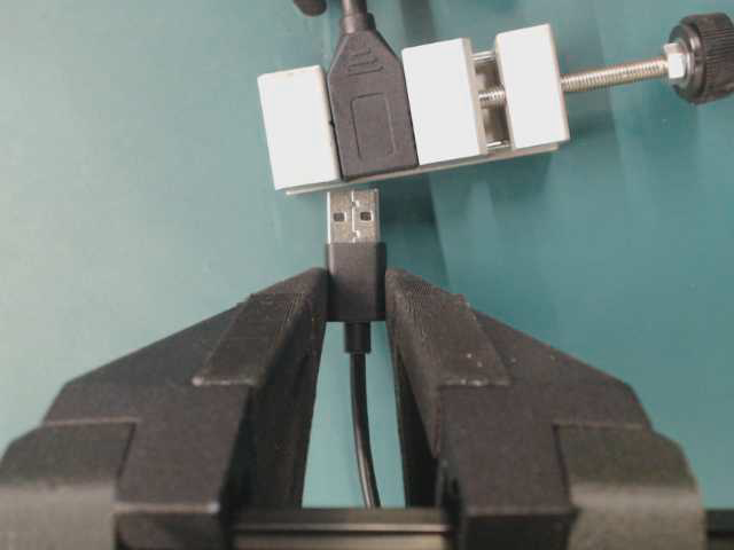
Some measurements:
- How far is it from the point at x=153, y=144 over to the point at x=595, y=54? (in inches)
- 4.0 in
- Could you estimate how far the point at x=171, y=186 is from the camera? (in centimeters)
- 17.5 cm
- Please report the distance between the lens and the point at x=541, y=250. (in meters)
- 0.168 m
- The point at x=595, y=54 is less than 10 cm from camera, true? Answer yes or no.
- no
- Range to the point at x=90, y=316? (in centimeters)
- 18.0 cm
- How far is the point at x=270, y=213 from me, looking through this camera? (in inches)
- 6.8 in
